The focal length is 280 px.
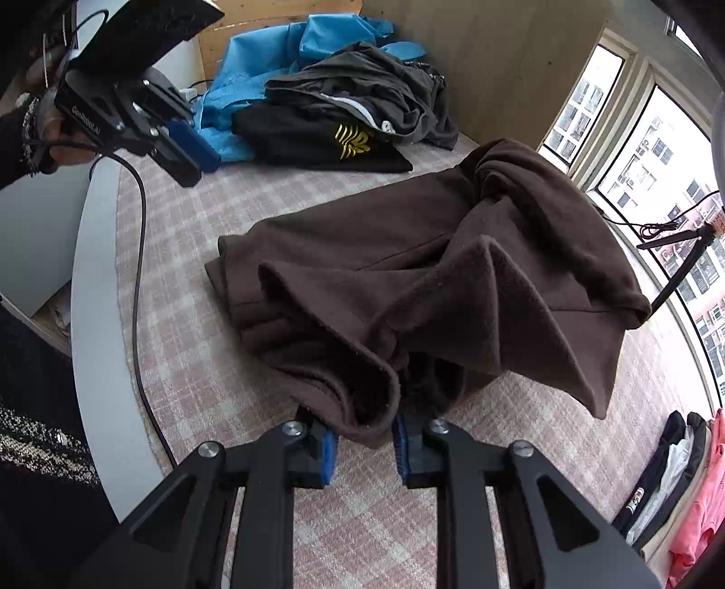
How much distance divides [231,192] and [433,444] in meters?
0.32

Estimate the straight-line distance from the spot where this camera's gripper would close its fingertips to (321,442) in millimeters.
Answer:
54

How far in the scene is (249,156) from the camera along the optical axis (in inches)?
11.76

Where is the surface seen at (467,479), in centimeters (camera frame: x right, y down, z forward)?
(2.7, 4.5, 5.8)

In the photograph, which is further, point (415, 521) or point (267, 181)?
point (267, 181)

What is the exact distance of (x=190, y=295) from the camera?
0.21m

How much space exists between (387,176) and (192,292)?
0.833 feet

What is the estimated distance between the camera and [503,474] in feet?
0.20

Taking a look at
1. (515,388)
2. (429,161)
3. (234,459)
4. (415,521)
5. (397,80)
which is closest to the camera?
(234,459)

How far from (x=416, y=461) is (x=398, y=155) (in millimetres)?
351

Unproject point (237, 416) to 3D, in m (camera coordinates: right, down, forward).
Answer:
(-0.084, 0.076, 0.163)

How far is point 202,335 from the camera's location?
193mm

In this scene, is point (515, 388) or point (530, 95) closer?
point (515, 388)

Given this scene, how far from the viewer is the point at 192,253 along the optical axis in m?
0.23

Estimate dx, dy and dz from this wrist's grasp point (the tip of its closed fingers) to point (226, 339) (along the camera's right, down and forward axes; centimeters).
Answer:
(-10.5, -0.9, 6.3)

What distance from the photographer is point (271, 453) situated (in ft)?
0.22

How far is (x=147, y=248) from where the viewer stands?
0.23 m

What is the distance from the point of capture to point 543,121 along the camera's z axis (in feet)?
0.98

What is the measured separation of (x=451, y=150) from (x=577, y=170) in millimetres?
248

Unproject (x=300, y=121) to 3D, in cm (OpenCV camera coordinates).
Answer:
(-7.1, -20.2, 25.9)

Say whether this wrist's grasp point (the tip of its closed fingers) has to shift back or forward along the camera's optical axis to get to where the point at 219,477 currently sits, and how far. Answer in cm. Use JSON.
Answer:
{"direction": "back", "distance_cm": 7.1}

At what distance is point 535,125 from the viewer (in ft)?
1.02

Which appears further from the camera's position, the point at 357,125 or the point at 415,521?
the point at 357,125

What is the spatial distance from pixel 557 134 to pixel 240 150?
571mm

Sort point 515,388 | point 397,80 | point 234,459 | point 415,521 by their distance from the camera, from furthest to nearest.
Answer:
point 397,80
point 515,388
point 415,521
point 234,459

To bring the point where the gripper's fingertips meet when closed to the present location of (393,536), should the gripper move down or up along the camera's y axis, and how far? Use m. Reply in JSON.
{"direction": "down", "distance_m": 0.116}

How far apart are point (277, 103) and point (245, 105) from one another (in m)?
0.06
